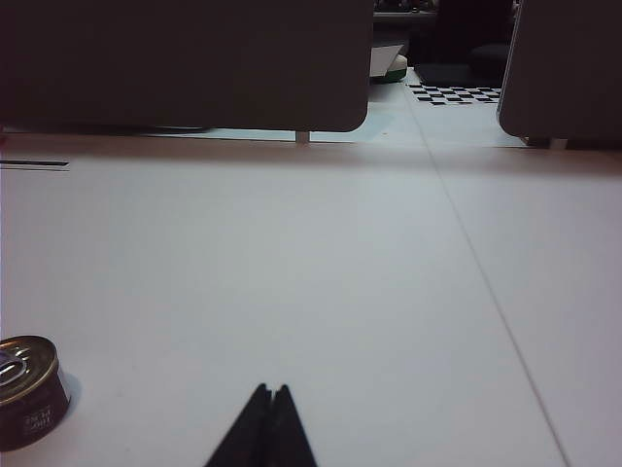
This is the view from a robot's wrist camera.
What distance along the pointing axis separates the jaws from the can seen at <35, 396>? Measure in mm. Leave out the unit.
94
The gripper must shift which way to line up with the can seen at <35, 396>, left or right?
left
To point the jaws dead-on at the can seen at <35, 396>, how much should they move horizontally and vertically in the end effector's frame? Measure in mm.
147 to the left and 121 down
